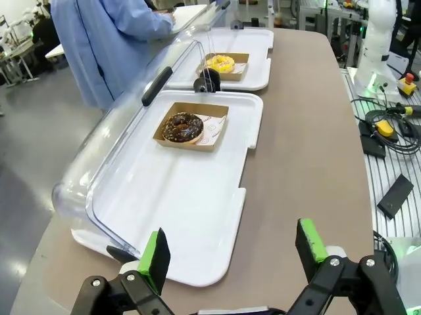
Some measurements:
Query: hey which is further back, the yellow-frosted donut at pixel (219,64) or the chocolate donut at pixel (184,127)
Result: the yellow-frosted donut
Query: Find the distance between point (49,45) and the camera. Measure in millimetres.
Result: 2823 millimetres
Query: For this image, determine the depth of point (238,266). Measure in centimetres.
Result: 34.7 centimetres
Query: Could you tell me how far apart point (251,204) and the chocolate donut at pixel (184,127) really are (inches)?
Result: 8.9 inches
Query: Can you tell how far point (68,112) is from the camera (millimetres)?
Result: 2211 millimetres
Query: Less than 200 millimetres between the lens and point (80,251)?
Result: no
